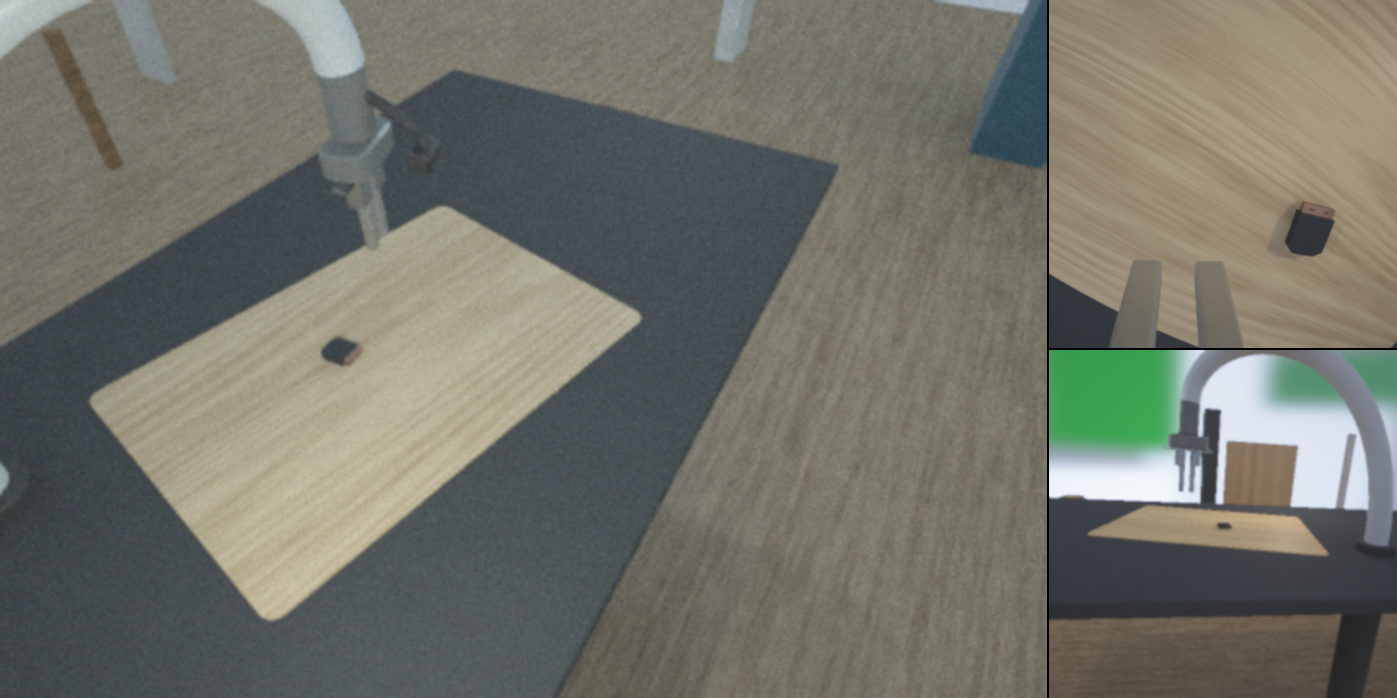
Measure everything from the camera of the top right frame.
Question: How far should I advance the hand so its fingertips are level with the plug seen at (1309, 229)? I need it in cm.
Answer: approx. 8.7 cm

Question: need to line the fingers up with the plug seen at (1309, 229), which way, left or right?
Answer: right

